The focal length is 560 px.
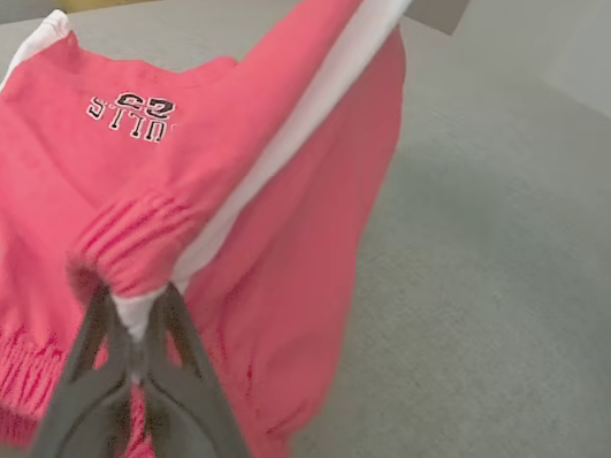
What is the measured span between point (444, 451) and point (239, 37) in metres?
0.36

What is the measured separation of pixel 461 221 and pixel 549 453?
13.9 cm

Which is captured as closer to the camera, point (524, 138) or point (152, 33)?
point (152, 33)

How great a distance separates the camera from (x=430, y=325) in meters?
0.30

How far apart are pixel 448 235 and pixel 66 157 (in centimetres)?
22.1

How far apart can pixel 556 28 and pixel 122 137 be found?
85.1 cm

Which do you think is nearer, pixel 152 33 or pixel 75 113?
pixel 75 113

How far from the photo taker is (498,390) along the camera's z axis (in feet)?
0.95

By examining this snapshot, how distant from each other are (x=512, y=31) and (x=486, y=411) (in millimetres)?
842

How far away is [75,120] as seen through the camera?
0.905ft

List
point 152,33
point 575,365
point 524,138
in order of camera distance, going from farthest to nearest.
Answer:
point 524,138 > point 152,33 > point 575,365

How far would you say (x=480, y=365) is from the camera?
0.970 feet

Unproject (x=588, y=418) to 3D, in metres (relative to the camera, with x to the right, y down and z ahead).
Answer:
(0.133, 0.092, 0.315)

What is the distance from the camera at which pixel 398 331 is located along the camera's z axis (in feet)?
0.94

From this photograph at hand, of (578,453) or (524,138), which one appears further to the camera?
(524,138)

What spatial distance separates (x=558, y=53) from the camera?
97.2 cm

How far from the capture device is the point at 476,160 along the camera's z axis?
0.44 m

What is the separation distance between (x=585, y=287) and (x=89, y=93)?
0.31m

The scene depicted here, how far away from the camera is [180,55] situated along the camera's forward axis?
1.378 feet

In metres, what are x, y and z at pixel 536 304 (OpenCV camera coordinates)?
(0.121, 0.041, 0.350)

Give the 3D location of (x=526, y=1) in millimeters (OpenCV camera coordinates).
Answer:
(318, -340, 968)

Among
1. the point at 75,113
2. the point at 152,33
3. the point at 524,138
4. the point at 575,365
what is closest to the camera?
the point at 75,113

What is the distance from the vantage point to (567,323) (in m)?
0.35
